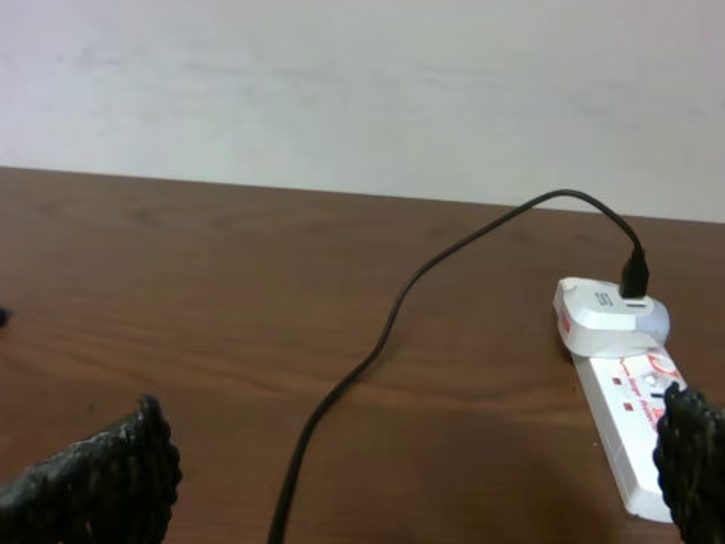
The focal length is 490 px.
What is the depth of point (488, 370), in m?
0.354
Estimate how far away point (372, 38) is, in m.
0.531
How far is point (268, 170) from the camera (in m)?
0.617
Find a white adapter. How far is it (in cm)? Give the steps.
Location: (613, 330)
Endpoints: (590, 410), (681, 376)
Size in the image = sqrt((681 - 590)^2 + (410 - 376)^2) = 97 px
Actual size ≈ 6.3 cm
Depth = focal length * actual size / size in the image = 490 * 6.3 / 97 = 31.8 cm
